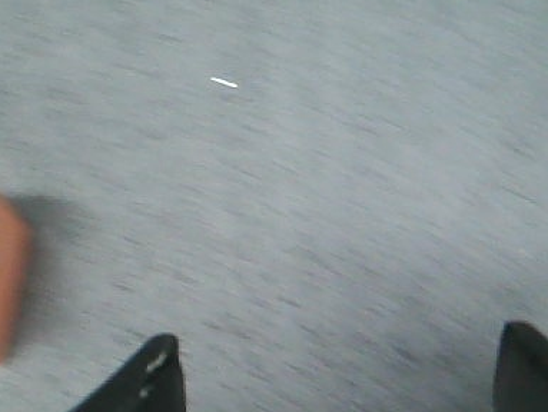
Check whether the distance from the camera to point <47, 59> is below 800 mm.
yes
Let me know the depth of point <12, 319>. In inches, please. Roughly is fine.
approximately 12 in
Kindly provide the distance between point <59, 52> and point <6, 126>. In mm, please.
approximately 48 mm
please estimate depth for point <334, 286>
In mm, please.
approximately 323 mm
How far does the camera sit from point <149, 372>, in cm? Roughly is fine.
approximately 10 cm
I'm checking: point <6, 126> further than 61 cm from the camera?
no
